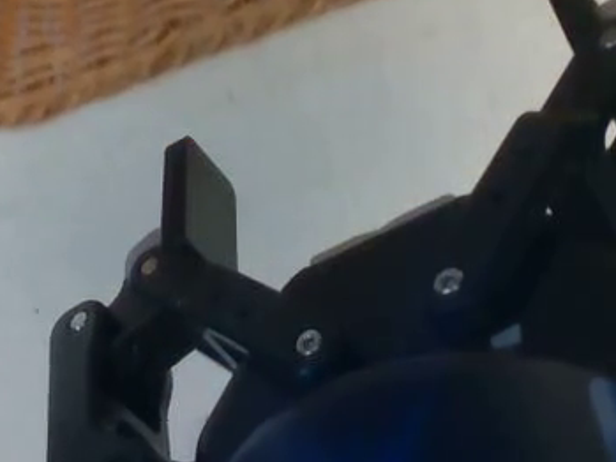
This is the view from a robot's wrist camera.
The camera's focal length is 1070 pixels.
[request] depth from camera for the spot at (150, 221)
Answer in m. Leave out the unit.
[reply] 0.489
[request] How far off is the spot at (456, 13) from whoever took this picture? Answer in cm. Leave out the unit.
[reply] 41.5
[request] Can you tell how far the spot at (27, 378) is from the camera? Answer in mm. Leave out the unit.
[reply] 568
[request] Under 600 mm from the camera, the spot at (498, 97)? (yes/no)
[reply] Yes.
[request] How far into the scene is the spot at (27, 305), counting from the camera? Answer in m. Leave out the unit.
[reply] 0.529
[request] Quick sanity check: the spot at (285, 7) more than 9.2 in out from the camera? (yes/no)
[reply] Yes.
